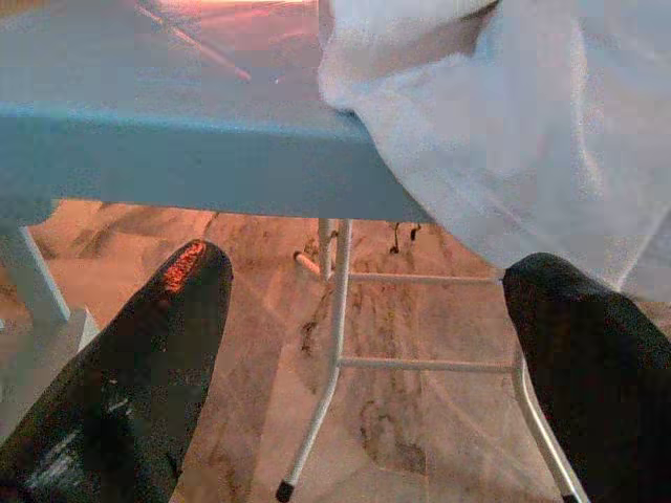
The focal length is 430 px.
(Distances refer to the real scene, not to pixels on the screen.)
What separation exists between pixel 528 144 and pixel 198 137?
0.370 feet

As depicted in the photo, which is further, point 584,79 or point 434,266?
point 434,266

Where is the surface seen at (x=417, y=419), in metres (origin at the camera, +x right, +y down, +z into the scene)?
(0.163, 0.341, 0.845)

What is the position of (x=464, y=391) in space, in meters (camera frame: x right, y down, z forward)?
(0.270, 0.299, 0.888)

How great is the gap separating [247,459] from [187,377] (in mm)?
824

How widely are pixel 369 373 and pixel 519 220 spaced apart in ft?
2.720

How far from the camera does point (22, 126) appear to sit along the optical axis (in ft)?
0.530

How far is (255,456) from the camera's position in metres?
0.798

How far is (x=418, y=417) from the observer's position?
848mm

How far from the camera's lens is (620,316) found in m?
0.068

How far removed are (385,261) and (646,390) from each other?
1102mm

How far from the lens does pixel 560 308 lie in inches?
3.11

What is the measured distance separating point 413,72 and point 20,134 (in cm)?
15.1

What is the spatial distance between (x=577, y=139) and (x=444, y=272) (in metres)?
1.044

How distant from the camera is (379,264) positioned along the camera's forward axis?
1.152 meters

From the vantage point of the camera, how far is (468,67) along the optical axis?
0.440ft

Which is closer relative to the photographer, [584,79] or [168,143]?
[584,79]

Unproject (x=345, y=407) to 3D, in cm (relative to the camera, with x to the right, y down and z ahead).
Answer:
(1.9, 32.1, 86.0)

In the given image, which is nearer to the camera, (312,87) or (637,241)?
(637,241)

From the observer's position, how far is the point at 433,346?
0.964m

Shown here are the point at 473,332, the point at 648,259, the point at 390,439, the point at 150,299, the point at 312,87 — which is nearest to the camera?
the point at 150,299

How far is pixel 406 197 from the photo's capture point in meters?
0.158

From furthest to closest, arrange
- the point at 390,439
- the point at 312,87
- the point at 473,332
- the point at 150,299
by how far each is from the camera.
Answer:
the point at 473,332, the point at 390,439, the point at 312,87, the point at 150,299
